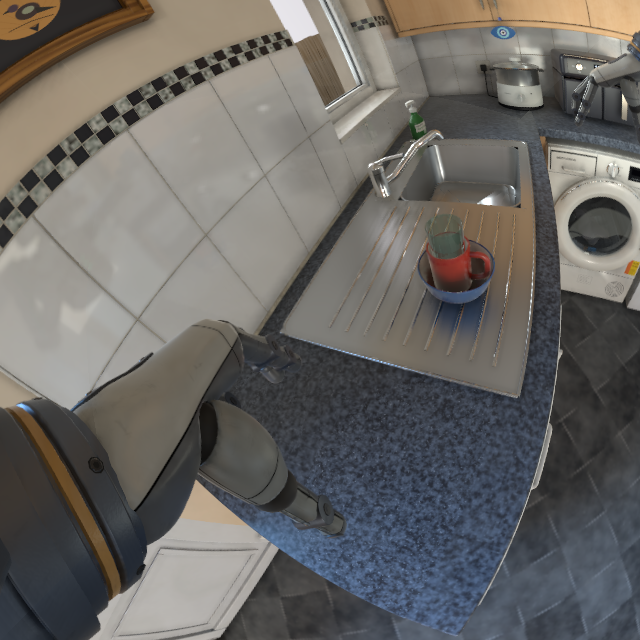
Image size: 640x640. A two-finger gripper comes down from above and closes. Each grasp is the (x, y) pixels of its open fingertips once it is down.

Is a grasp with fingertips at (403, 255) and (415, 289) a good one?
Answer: No

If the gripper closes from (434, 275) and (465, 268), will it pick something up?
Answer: No

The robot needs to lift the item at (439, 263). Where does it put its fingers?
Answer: [[461, 244], [474, 270]]

